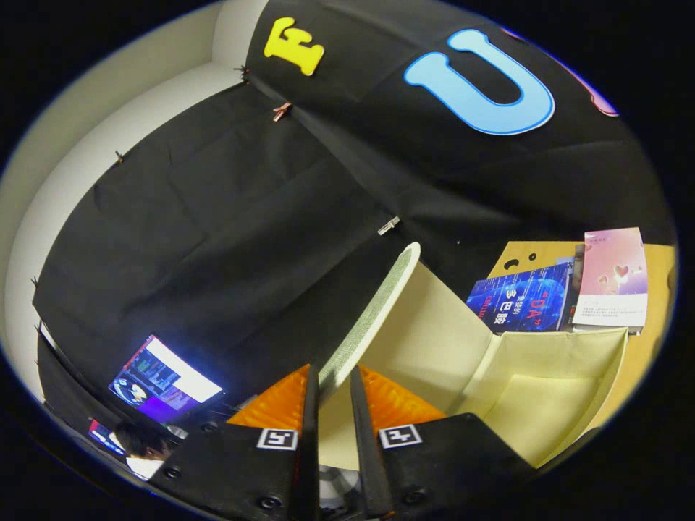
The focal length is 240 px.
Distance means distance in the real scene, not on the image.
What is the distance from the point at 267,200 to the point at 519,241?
931 mm

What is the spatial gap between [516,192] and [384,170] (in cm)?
51.2

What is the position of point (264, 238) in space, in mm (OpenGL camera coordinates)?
(-302, 95, -830)

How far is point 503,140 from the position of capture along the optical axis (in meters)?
0.425

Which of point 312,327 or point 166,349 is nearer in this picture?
point 166,349

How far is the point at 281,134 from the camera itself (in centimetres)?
89.3

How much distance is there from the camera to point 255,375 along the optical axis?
78.7cm

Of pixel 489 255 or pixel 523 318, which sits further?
pixel 489 255

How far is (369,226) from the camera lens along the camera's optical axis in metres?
0.949

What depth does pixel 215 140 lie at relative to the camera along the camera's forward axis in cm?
80.4

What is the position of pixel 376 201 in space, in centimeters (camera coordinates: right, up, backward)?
(12.2, 28.6, -97.1)

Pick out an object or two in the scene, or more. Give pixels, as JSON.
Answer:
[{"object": "storage box", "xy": [545, 383]}, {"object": "tabletop", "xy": [658, 289]}]

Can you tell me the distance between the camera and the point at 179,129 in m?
0.745

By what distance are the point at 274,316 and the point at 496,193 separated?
892 millimetres

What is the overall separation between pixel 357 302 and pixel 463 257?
497mm

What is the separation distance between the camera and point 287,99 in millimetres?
833

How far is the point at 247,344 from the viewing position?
2.604 feet

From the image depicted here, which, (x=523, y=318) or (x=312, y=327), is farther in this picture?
(x=312, y=327)
